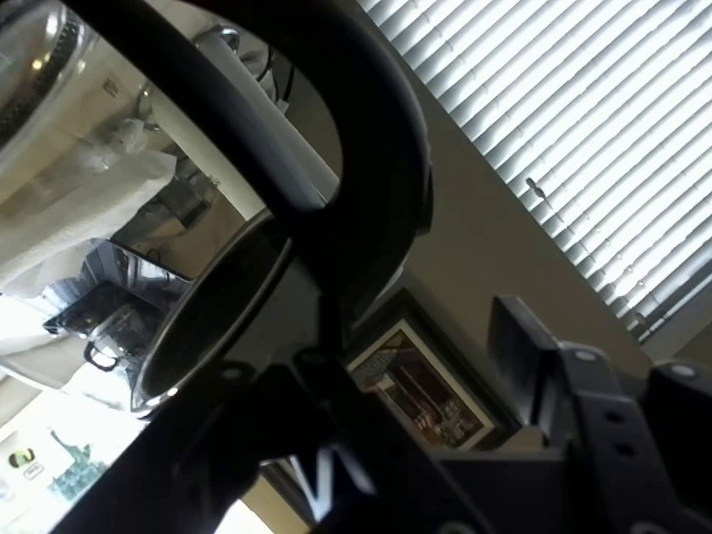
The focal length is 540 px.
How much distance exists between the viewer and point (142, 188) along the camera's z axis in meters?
0.486

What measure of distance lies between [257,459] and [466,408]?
1239mm

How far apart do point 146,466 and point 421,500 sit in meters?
0.045

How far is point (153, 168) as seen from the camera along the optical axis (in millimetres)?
491

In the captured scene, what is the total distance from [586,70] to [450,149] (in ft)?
1.336

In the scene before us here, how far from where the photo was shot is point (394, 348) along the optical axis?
124.1 centimetres

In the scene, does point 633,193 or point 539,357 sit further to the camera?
point 633,193

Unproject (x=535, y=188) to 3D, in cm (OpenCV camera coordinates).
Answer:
(44.7, -19.6, 139.9)

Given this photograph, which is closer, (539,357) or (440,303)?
(539,357)

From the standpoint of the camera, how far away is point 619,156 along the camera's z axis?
56.14 inches

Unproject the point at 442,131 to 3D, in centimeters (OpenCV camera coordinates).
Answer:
(20.0, -31.7, 129.5)

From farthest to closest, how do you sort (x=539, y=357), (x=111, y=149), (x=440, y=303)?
(x=440, y=303) > (x=111, y=149) > (x=539, y=357)

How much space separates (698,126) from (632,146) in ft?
0.585

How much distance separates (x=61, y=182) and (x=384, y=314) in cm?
85.4

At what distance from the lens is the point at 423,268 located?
1.287m

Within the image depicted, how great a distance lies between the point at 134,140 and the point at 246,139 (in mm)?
353

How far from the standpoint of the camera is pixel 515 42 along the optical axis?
1.345 meters

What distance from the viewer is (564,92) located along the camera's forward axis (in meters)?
1.383

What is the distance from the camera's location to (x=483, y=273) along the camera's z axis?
52.31 inches

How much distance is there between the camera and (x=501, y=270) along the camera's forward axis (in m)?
1.341

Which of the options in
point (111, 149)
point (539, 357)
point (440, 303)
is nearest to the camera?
point (539, 357)

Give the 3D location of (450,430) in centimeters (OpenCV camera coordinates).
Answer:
(22.0, 38.5, 129.4)

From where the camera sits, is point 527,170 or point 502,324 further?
point 527,170
